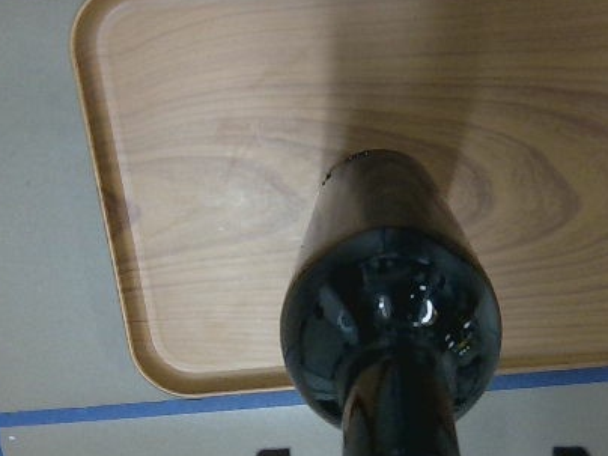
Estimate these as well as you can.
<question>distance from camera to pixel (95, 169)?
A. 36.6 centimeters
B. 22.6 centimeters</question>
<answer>A</answer>
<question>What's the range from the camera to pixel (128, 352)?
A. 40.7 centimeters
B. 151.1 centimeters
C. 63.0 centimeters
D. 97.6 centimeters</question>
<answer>A</answer>
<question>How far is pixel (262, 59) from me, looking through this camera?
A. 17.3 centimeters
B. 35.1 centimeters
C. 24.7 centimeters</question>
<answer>B</answer>
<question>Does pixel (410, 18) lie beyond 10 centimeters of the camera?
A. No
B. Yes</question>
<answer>B</answer>
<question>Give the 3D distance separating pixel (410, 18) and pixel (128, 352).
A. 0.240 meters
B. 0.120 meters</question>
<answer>A</answer>
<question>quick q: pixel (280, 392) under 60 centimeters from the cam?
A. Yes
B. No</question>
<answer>A</answer>
